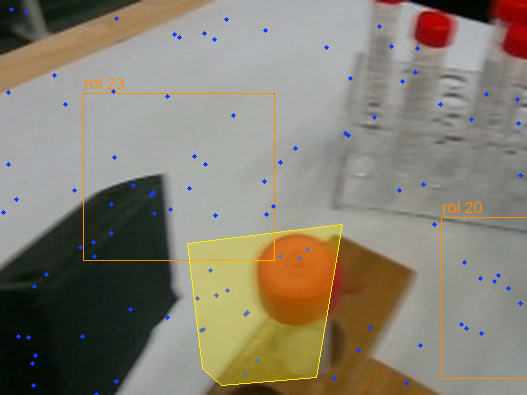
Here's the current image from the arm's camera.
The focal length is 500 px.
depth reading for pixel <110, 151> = 0.37 m
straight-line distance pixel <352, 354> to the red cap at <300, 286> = 0.05 m
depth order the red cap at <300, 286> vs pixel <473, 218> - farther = Pixel <473, 218>
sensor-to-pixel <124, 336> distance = 0.08 m
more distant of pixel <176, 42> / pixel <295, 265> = Pixel <176, 42>
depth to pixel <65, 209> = 0.33 m
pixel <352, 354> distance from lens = 0.15 m
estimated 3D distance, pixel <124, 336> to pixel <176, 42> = 0.46 m
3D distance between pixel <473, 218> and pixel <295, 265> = 0.22 m
